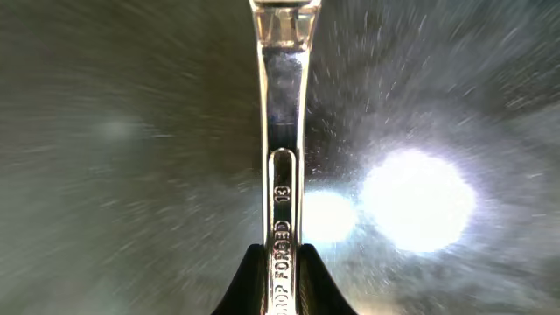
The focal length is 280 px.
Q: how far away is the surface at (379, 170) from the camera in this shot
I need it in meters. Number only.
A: 0.151
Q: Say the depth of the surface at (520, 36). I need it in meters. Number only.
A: 0.130
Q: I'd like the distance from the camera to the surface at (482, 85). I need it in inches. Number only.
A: 5.4
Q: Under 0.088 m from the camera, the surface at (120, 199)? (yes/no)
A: No
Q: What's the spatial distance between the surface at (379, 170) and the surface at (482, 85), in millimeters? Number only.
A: 63
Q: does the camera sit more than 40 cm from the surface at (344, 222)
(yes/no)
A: No
